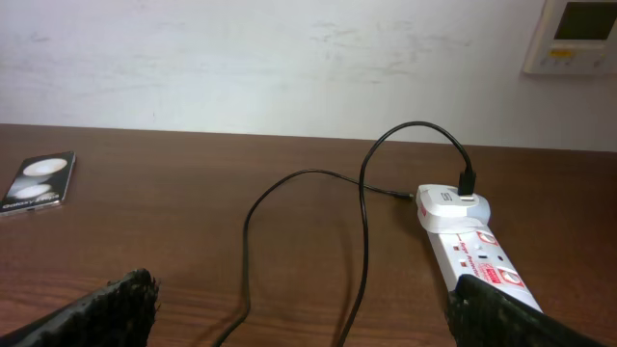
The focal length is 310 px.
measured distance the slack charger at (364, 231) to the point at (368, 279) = 74 mm.
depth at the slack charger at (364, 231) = 381 mm.
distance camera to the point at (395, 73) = 561 mm.
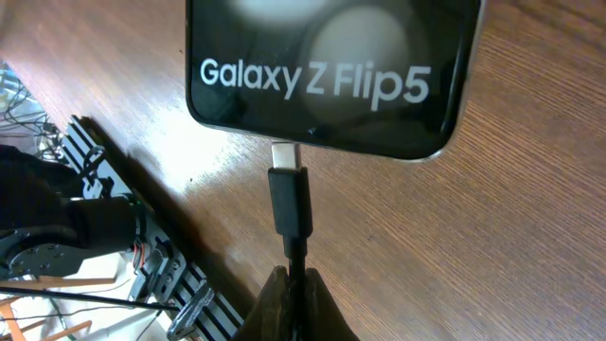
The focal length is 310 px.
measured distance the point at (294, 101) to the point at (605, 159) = 221 mm.
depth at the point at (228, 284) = 327 mm.
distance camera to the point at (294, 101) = 70 mm.
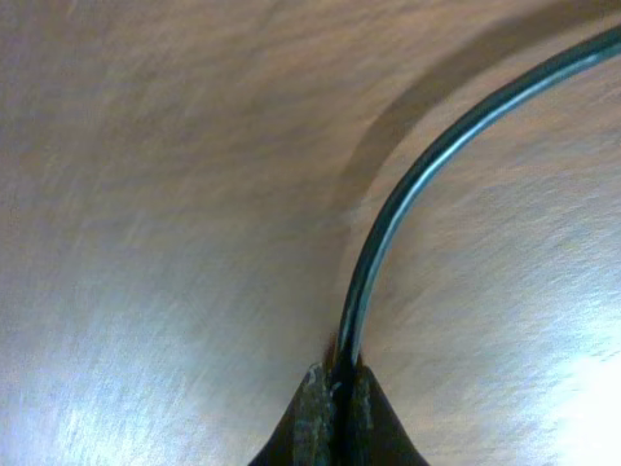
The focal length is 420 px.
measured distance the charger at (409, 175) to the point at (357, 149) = 12 mm.
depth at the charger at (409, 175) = 87 mm.
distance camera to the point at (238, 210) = 97 mm.
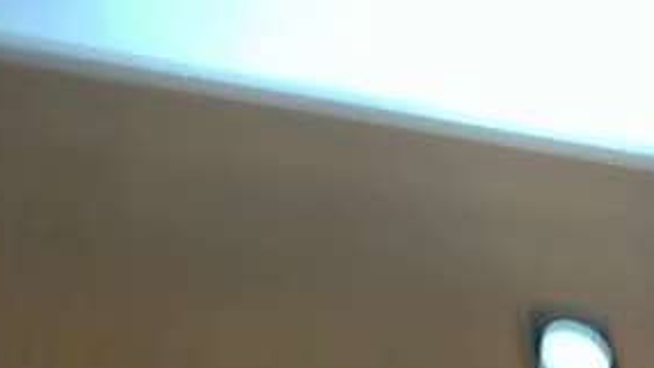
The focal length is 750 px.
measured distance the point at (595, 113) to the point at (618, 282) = 256 mm.
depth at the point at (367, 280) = 595 mm.
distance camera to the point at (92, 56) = 793 mm.
